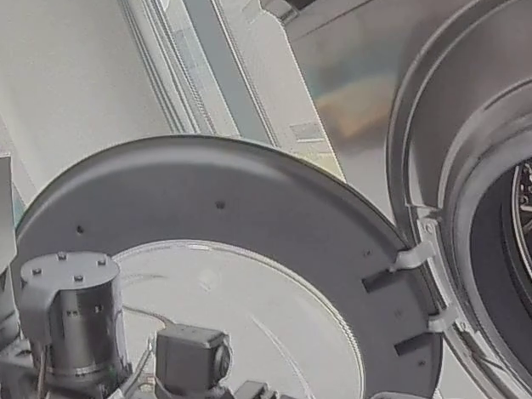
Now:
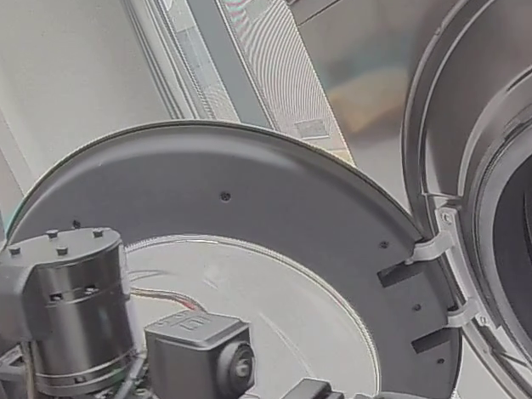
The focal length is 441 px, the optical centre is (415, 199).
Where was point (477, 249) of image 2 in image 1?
[455, 258]
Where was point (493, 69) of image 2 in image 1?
[468, 93]
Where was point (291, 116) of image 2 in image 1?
[284, 118]
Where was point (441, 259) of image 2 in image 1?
[423, 267]
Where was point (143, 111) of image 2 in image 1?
[138, 109]
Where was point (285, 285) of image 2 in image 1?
[275, 289]
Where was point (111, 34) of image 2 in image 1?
[108, 34]
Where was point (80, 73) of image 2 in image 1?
[76, 72]
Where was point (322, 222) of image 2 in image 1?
[310, 231]
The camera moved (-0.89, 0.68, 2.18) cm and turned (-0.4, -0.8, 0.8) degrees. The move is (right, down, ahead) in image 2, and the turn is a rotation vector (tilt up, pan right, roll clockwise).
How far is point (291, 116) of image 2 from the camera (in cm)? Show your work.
In image 1: (284, 118)
Lens distortion: small
Corrected for the turn = (284, 118) rotated by (0.4, 0.8, -0.8) degrees = (289, 117)
Disparity in x = 289 − 291 = -2 px, too small to triangulate
Depth ≈ 231.5 cm
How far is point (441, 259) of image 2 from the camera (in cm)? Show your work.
In image 1: (423, 267)
Lens distortion: small
Corrected for the turn = (423, 267) rotated by (0.4, 0.8, -0.8) degrees = (430, 264)
Disparity in x = 430 − 441 = -11 px
Pixels from centre = 430 − 415 = 15 px
Depth = (focal length × move right − pixels from centre × move ahead) / disparity = (441 × (-0.89) − 15 × 2.18) / (-11) = (-392.49 − 32.7) / (-11) = -425.19 / (-11) = 38.7 cm
